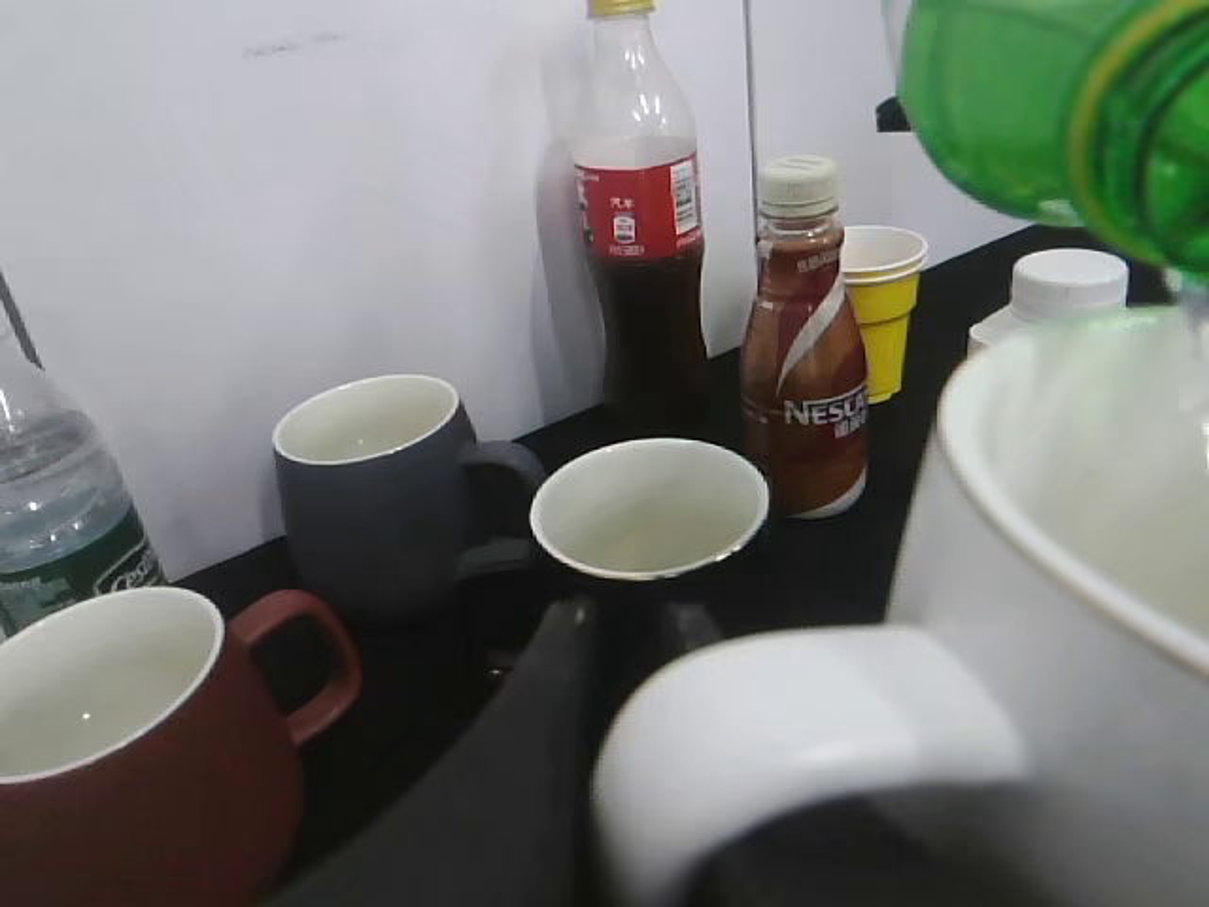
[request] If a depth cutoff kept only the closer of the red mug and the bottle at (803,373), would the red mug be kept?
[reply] yes
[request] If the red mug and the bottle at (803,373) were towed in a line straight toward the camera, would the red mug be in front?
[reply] yes
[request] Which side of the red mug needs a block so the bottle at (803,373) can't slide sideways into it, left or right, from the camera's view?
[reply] right
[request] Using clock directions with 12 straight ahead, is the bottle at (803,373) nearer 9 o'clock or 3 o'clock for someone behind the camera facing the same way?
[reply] 3 o'clock
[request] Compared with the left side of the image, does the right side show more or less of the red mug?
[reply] less
